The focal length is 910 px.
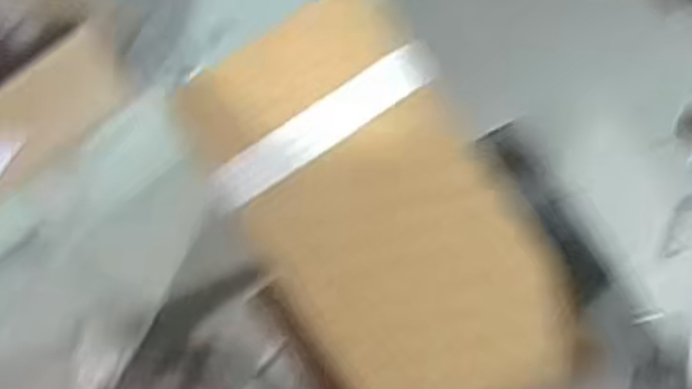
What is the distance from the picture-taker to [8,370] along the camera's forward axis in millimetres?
1235

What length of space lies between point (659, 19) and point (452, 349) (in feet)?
3.60

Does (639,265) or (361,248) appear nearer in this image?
(361,248)

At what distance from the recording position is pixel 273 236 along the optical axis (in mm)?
412

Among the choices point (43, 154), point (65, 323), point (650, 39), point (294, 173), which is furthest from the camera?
point (650, 39)

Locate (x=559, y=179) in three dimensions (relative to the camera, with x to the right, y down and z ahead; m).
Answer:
(0.344, -0.024, 1.460)

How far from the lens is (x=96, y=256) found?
1225 mm

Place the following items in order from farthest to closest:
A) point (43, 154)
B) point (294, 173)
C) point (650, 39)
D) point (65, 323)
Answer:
point (650, 39) > point (65, 323) > point (43, 154) > point (294, 173)

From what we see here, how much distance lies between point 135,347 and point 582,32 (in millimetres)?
807

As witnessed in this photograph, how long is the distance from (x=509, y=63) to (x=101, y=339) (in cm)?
72.7

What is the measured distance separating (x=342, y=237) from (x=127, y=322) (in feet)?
3.04

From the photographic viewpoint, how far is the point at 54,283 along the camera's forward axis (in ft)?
4.01

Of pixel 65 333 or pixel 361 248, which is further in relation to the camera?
pixel 65 333

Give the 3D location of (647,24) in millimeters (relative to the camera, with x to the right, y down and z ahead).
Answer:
(456, -258, 1371)

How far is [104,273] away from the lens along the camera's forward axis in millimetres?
1246

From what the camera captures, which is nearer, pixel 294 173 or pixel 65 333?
pixel 294 173

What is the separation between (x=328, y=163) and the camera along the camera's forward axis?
41.4 centimetres

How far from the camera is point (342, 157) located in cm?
41.4

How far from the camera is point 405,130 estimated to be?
0.42 metres

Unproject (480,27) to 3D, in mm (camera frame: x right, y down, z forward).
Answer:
(204, -252, 1377)

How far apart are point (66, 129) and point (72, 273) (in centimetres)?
21.2

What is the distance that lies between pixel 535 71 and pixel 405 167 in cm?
104.8

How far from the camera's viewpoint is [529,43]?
1.40 meters
